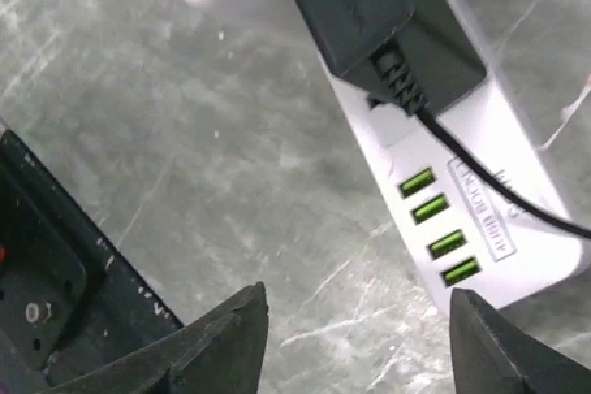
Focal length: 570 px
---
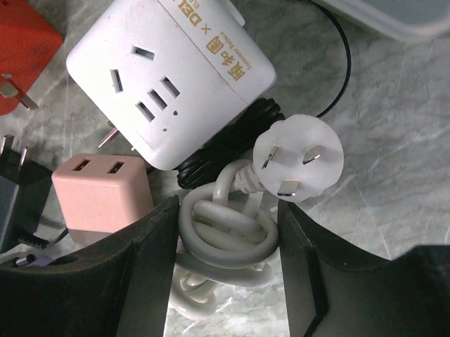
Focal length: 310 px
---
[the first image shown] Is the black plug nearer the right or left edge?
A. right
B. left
A
